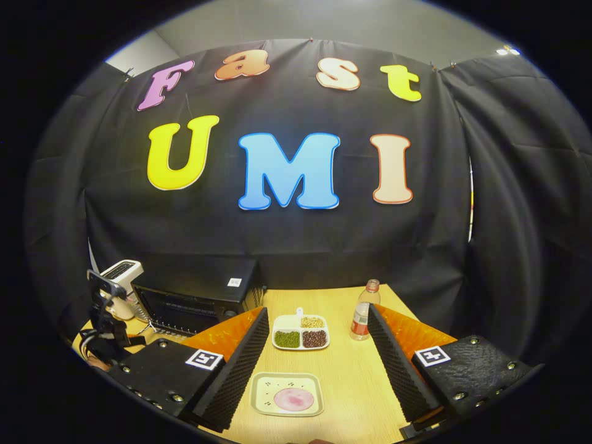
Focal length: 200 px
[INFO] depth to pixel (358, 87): 20.6 in
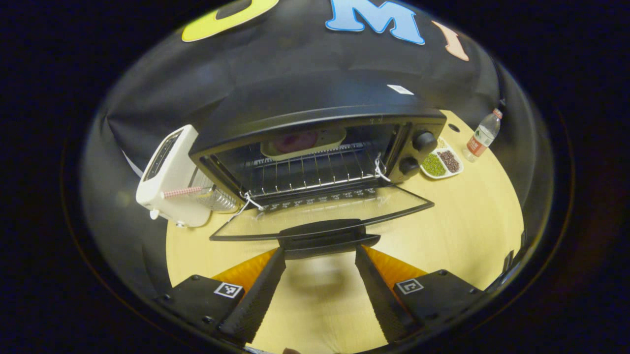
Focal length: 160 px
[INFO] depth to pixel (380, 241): 8.7 in
